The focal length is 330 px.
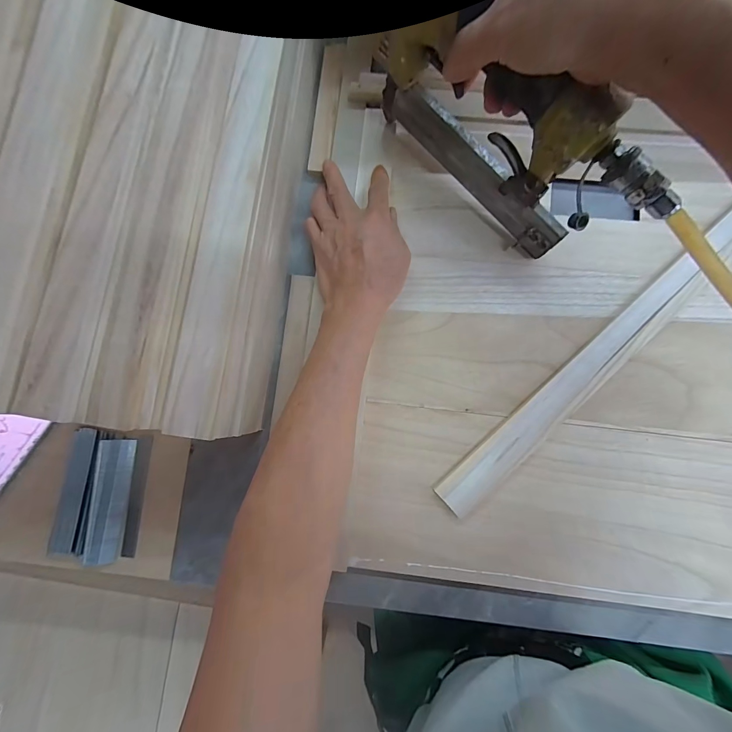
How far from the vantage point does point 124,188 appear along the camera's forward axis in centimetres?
22.7

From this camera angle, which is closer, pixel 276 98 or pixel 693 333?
pixel 276 98

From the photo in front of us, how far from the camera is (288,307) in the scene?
338 mm

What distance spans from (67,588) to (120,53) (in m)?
0.595

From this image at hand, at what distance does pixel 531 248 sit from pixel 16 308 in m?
0.400

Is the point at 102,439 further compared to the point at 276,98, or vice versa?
the point at 102,439

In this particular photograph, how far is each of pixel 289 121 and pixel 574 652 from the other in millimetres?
567

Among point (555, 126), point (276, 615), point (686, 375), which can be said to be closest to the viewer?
point (276, 615)

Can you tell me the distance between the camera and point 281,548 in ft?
0.666

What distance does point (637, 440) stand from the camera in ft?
1.012

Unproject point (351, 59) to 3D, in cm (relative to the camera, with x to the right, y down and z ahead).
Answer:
(-1.6, -32.7, 35.4)

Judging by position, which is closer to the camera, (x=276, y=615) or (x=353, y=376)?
(x=276, y=615)

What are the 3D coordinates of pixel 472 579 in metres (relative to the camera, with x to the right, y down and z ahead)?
(0.098, 0.196, 0.305)

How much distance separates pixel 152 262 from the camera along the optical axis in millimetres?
224

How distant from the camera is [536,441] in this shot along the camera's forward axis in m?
0.307

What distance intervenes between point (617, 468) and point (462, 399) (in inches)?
6.05

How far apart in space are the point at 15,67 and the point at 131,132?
0.072 metres

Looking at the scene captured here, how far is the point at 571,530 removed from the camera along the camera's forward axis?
0.310 metres

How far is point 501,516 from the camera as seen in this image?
1.012ft

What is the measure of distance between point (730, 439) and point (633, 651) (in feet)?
0.787

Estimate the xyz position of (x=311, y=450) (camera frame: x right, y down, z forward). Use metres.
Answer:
(-0.038, 0.059, 0.233)

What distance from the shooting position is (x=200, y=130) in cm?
24.0

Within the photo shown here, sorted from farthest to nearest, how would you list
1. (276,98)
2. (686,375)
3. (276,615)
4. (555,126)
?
1. (686,375)
2. (276,98)
3. (555,126)
4. (276,615)
